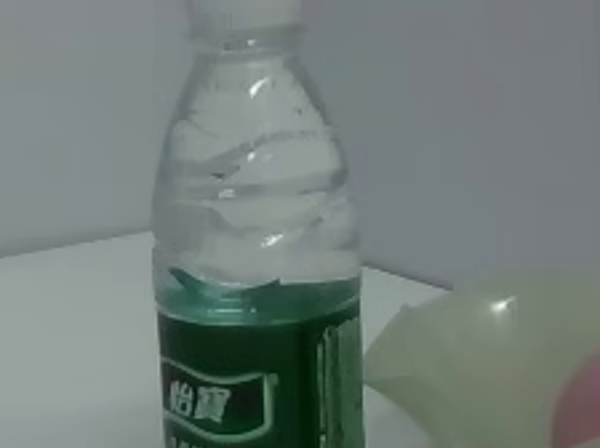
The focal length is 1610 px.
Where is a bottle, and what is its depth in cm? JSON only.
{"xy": [257, 225], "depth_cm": 44.0}
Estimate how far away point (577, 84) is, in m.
0.68
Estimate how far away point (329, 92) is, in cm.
84.7
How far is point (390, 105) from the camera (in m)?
0.80
